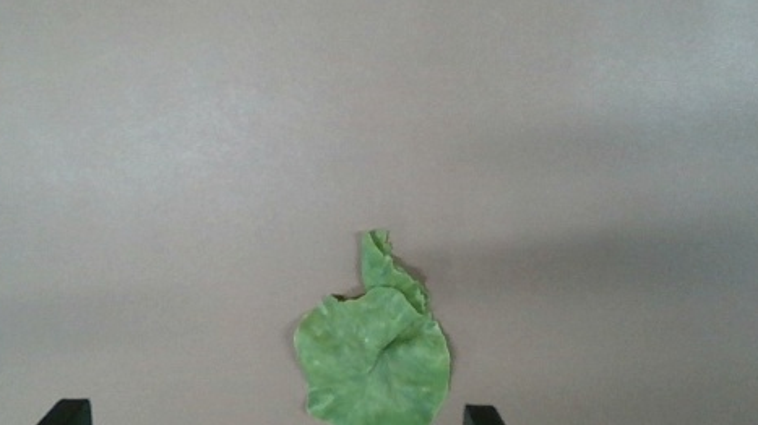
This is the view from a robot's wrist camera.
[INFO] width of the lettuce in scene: 0.106 m
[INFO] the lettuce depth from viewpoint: 0.421 m
